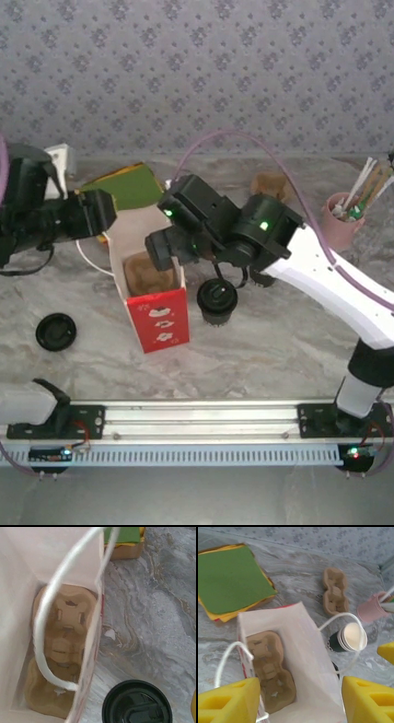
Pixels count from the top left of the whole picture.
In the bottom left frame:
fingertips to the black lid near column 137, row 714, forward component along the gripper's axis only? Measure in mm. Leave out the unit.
123

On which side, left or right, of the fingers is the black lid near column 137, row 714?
right

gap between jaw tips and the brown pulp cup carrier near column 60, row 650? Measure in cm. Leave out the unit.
26.8

